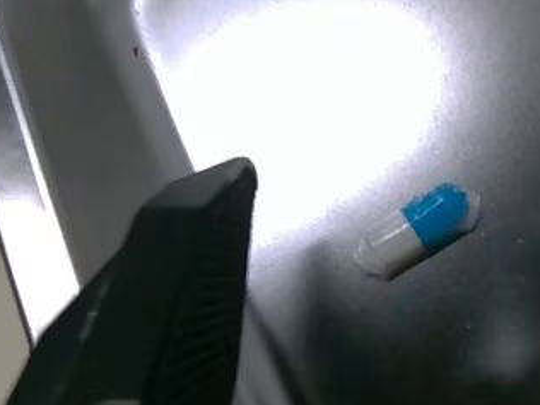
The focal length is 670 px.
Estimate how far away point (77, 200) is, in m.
0.115
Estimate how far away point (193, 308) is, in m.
0.069
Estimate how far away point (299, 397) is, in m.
0.116
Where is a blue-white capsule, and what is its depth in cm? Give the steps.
Position in the image: (412, 228)
Endpoints: (360, 266), (475, 195)
Size in pixels = √((475 - 360)² + (266 - 195)²) = 135 px
Actual size ≈ 2.5 cm
Depth = focal length · actual size / size in pixels = 670 · 2.5 / 135 = 12.4 cm
